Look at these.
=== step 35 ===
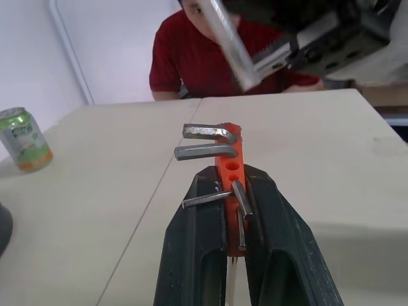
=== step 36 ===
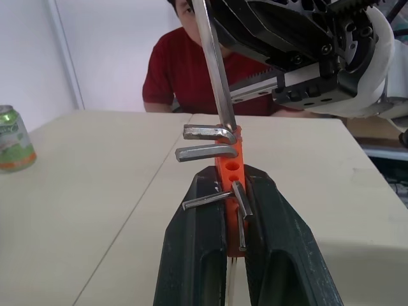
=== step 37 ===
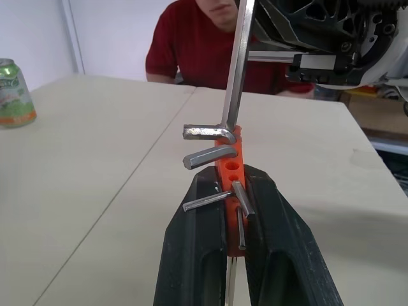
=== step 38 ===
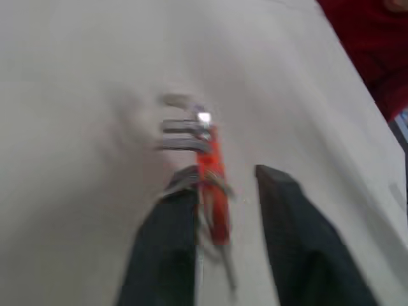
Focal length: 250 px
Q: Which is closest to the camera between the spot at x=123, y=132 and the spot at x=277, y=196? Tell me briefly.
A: Closer: the spot at x=277, y=196
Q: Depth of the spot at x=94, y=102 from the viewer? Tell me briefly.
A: Around 10.7 centimeters.
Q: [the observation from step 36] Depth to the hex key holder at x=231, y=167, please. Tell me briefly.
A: Estimated at 8.0 centimeters.
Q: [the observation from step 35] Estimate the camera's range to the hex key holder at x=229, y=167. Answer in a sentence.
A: The depth is 8.2 centimeters.
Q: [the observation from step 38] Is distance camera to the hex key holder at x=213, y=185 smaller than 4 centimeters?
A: nope
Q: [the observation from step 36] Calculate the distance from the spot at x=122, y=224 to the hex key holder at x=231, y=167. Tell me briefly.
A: roughly 29.4 centimeters
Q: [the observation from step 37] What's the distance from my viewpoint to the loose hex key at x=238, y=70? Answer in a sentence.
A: It's 7.3 centimeters away.
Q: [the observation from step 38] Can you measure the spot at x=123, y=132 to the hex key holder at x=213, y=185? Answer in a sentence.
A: I get 4.7 centimeters.
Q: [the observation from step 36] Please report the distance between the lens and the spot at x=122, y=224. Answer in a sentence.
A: It's roughly 33.5 centimeters from the lens.
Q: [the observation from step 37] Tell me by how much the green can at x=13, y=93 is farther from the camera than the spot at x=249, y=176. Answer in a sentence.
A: The green can at x=13, y=93 is farther by 33.9 centimeters.
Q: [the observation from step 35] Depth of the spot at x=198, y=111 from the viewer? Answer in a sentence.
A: I'd say 62.6 centimeters.
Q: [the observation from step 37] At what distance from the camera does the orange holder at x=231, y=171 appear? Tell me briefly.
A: Around 7.8 centimeters.
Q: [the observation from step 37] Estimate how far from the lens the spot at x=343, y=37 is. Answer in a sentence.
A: I'd estimate 11.4 centimeters.
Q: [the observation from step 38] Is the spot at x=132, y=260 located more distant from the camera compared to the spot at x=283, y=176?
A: nope
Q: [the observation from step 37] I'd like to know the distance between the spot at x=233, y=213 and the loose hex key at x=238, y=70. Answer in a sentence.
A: It comes to 4.2 centimeters.
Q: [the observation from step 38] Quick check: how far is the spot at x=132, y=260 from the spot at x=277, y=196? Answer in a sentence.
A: It's about 4.4 centimeters.
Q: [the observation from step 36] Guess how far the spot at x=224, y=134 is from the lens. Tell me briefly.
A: 7.7 centimeters or so.
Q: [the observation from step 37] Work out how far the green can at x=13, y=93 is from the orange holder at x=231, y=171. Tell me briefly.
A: About 48.8 centimeters.
